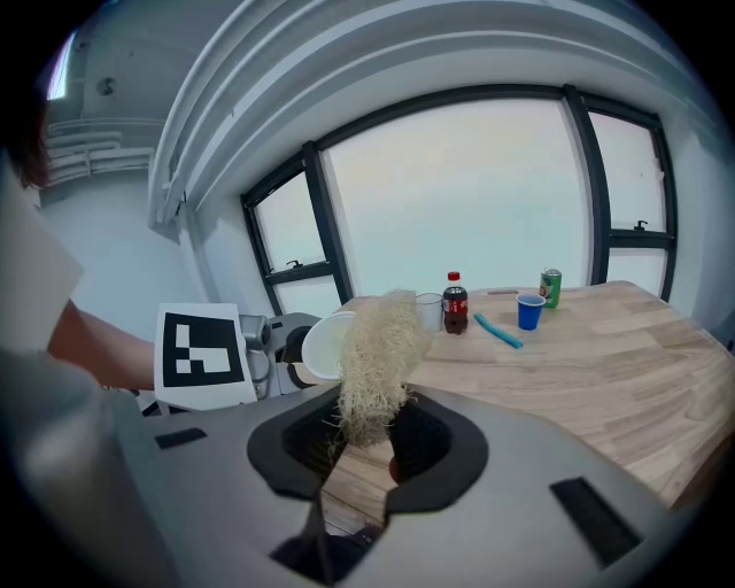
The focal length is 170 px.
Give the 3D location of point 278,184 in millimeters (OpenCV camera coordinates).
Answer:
(-717, -889, 1139)

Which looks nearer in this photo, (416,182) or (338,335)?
(338,335)

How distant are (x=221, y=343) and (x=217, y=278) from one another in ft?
6.825

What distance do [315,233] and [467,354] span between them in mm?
1230

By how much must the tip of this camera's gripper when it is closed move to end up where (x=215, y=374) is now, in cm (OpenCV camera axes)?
(-8.6, -0.6, -2.8)

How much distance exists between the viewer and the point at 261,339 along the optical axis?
4.85 inches

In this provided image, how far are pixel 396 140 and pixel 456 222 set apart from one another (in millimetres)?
592

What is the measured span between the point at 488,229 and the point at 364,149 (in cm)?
87.1

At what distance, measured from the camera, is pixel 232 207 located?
124.5 centimetres

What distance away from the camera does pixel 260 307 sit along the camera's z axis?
152.8 cm

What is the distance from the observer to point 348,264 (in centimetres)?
122.6

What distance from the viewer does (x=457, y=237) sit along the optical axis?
0.886 meters

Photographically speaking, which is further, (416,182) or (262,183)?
(262,183)

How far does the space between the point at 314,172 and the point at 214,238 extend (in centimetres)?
118.7

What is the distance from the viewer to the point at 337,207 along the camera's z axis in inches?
43.03

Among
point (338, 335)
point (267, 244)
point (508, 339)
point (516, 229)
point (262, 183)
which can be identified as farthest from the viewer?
point (267, 244)

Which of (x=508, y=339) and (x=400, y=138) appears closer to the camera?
(x=508, y=339)

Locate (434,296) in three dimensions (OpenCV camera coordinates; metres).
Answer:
(0.176, 0.001, 0.450)

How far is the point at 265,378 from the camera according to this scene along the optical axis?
0.383 feet

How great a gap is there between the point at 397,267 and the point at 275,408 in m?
1.079

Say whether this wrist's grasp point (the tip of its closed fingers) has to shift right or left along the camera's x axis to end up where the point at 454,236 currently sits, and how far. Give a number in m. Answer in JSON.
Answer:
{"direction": "right", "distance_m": 0.485}

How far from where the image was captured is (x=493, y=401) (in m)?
0.221

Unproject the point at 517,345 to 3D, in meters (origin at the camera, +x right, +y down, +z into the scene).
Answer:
(0.327, 0.107, 0.307)

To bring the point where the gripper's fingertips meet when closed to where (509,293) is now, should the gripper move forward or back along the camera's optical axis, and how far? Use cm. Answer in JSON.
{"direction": "forward", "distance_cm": 44.6}

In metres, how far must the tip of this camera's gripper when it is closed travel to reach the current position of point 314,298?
1.407

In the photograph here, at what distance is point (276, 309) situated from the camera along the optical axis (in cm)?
166.9

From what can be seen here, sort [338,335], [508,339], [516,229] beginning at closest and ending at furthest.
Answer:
[338,335] < [508,339] < [516,229]
